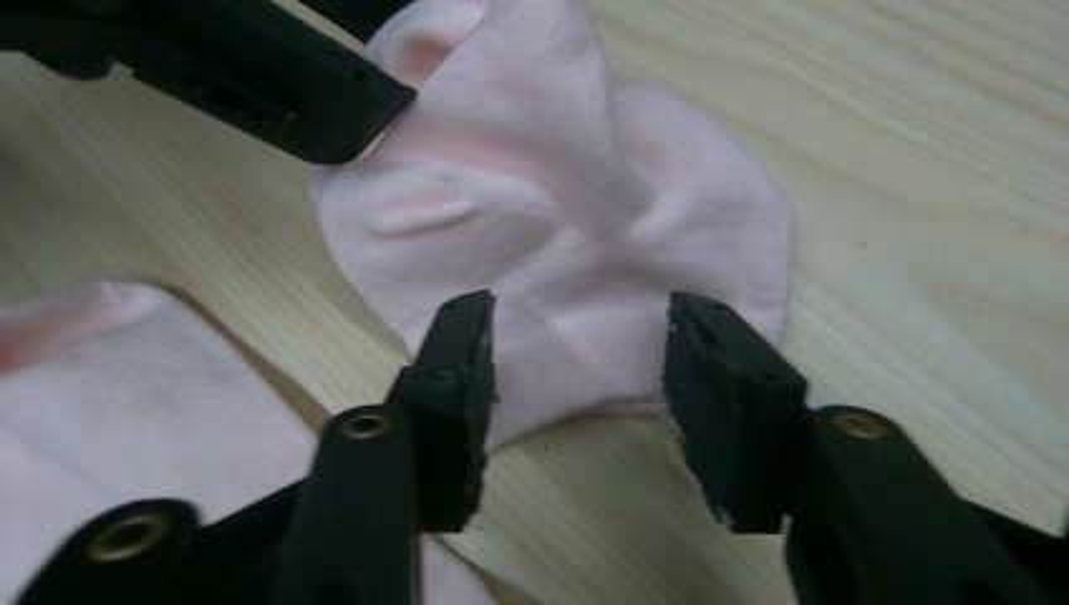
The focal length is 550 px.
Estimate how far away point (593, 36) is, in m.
0.09
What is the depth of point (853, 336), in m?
0.12
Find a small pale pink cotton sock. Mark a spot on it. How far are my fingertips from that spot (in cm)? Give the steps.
Where the fingertips would meet: pixel (577, 334), depth ≈ 11.2 cm
Small pale pink cotton sock: pixel (555, 190), depth ≈ 10.1 cm
Ahead = object depth − fingertip depth = 10.1 − 11.2 = -1.1 cm
Right of the fingertips ≈ -0.5 cm
Down from the fingertips ≈ -2.7 cm
Total distance = √(ahead² + right² + down²) = √((-1.1)² + (-0.5)² + (-2.7)²) = 3.0 cm
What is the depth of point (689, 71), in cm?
13.9
